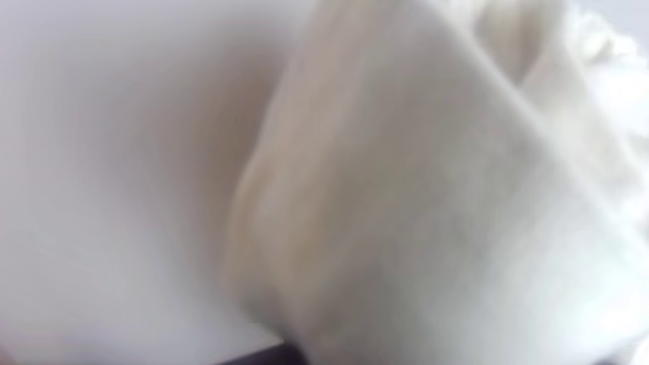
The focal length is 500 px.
Query: Who's farther from the camera here, the surface at (7, 283) or the surface at (28, 240)? Tell me briefly.
Result: The farther one is the surface at (7, 283).
Query: i need the depth for the surface at (230, 107)
In millimetres, please. Tell me briefly.
Result: Somewhere near 385 mm.
Query: How far is the surface at (46, 218) located from the surface at (28, 240)? In millimetres, please. Tell me briefly.
Result: Looks like 86 mm.
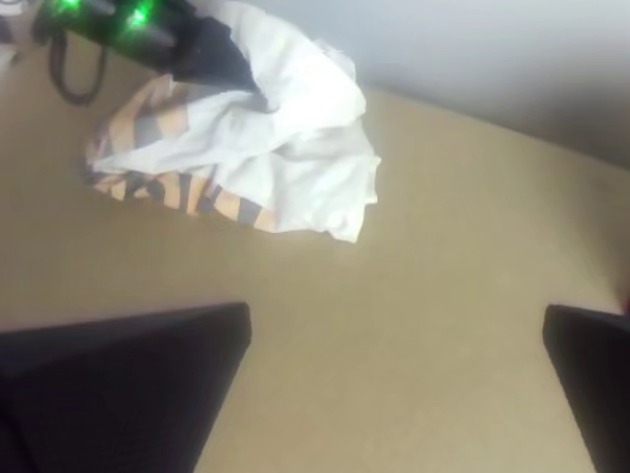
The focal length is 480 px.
Query: Who's farther from the camera here, the surface at (271, 188) or the surface at (190, 452)? Tell me briefly.
Result: The farther one is the surface at (271, 188).
Query: i need the depth for the surface at (451, 194)
In millimetres, please. Tell me briefly.
Result: Somewhere near 446 mm.
Query: How far is the surface at (223, 323) located from the surface at (190, 452)? In millimetres, please. Tell me briefly.
Result: Looks like 29 mm.
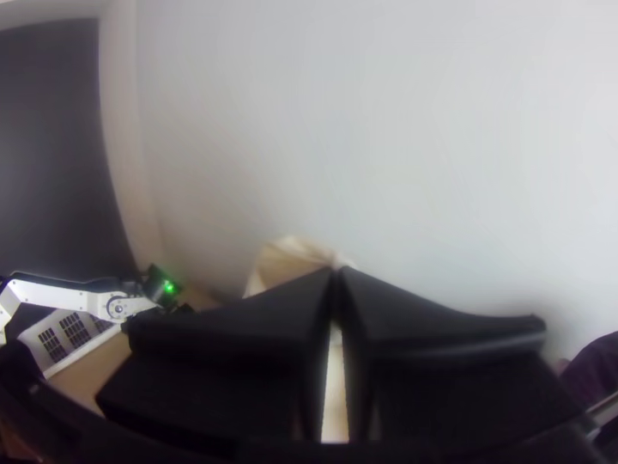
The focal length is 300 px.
Query: Who's farther from the camera here, the surface at (530, 100) or the surface at (532, 179)? Tell me briefly.
Result: The farther one is the surface at (532, 179).
Query: i need the depth for the surface at (138, 180)
In millimetres, please. Tell me briefly.
Result: Somewhere near 1123 mm.
Query: How far is the surface at (532, 179) located from the surface at (109, 58)? In millimetres, please. Tell me briefly.
Result: Looks like 1681 mm.
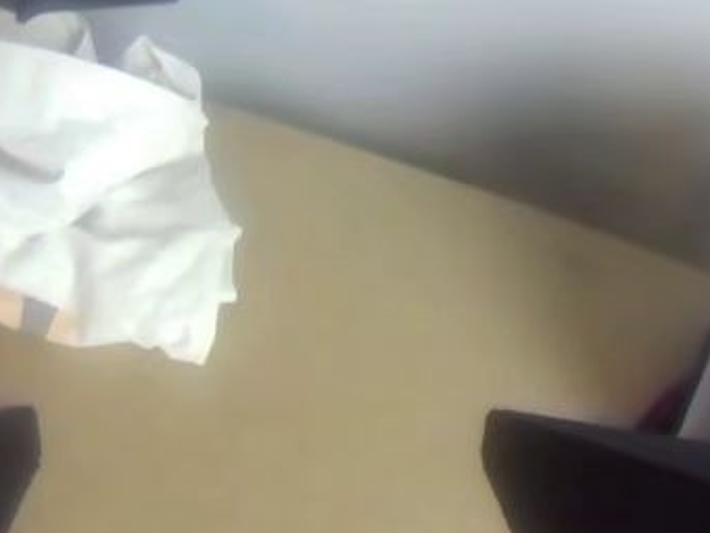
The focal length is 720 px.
Query: Who's farther from the camera here, the surface at (364, 111) or the surface at (312, 402)? Tell me briefly.
Result: The farther one is the surface at (364, 111).
Query: i need the depth for the surface at (447, 228)
In millimetres, please. Tell me briefly.
Result: Somewhere near 500 mm.
Query: How far is the surface at (312, 402) located from the surface at (648, 515)? In millimetres, please. Tell me briefly.
Result: Looks like 326 mm.
